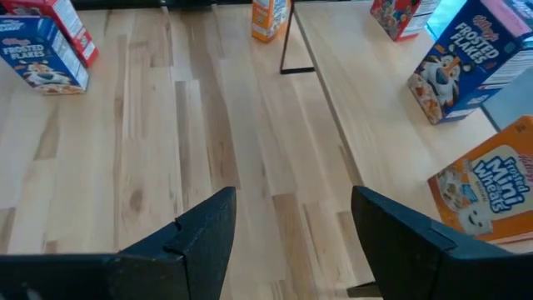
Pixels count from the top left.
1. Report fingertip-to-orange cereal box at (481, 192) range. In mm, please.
200 mm
